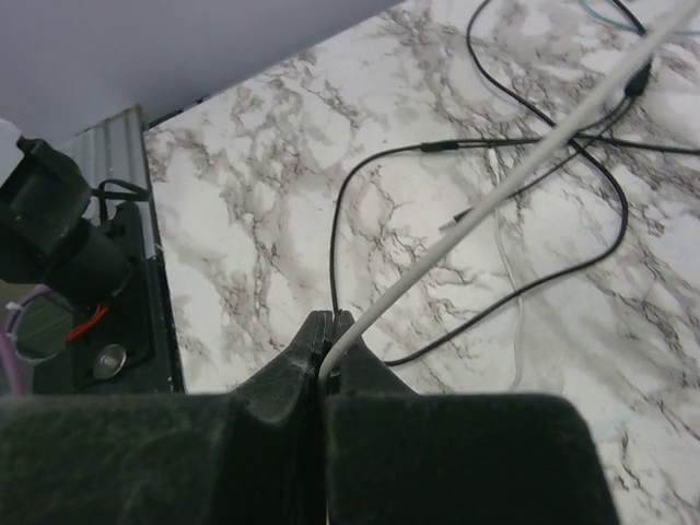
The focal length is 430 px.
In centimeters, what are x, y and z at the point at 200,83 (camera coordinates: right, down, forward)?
(-20.9, -24.9, 58.2)

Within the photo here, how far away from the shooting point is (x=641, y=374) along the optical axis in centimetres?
24.9

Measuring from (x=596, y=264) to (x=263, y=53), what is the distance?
498 millimetres

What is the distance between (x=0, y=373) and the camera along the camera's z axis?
1.246ft

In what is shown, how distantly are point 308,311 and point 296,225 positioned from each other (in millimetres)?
89

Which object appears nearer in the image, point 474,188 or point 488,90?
point 474,188

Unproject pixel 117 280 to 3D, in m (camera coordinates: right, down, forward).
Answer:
(-0.211, 0.013, 0.380)

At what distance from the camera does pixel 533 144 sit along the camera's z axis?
363mm

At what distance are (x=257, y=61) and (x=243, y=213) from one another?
11.39 inches

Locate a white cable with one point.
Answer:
(498,197)

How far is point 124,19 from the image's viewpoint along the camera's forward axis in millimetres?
497

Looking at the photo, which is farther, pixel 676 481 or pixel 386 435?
pixel 676 481

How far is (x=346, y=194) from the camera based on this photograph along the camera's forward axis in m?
0.388

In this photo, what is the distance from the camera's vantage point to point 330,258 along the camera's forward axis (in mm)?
352

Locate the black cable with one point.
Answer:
[625,212]

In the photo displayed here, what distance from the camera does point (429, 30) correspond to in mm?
494

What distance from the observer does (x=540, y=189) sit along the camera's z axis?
33.6cm

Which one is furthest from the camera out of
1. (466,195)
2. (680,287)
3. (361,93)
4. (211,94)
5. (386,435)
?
(211,94)

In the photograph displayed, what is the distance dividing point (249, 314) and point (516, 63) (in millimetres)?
352
